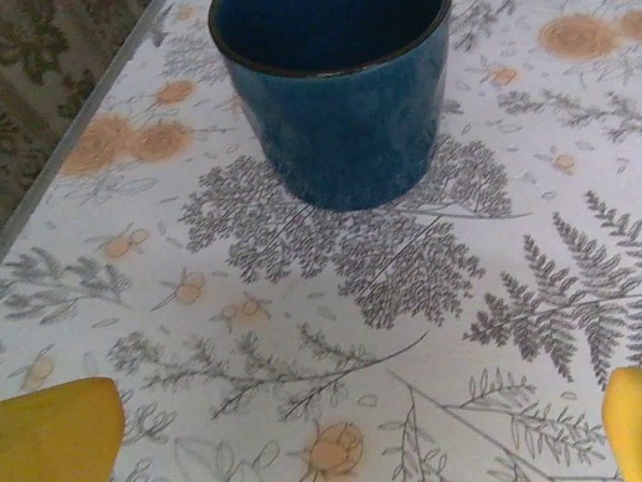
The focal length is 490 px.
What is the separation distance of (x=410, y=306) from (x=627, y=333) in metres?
0.08

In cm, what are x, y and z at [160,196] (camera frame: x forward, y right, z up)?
(25.3, -8.2, 2.3)

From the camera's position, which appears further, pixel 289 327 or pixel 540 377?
pixel 289 327

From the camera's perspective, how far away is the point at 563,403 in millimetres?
168

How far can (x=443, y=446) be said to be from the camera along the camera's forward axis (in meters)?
0.17

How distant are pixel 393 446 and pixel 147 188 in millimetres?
176

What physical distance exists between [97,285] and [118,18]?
275mm

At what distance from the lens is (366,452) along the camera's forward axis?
0.567 ft

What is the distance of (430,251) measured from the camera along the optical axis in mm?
209

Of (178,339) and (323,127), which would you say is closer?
(323,127)

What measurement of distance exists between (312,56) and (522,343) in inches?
6.38

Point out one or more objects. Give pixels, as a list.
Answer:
- dark blue mug (337,65)

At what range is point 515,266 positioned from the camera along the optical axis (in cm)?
19.8

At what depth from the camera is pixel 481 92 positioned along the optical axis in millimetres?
252

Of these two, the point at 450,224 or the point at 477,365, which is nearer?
the point at 477,365

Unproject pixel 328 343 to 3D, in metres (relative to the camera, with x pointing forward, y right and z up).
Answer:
(0.196, 0.003, -0.041)

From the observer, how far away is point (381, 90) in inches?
6.33

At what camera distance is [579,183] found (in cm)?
21.2
